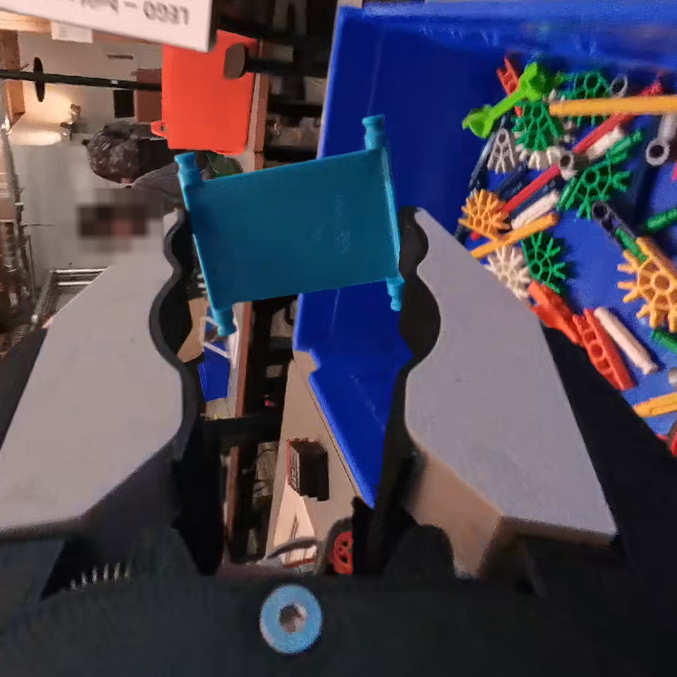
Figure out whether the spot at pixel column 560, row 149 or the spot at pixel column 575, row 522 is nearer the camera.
The spot at pixel column 575, row 522
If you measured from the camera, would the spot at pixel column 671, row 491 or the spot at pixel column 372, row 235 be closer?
The spot at pixel column 671, row 491
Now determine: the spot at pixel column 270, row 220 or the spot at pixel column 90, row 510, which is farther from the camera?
The spot at pixel column 270, row 220
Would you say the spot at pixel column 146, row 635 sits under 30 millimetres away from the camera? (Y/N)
N
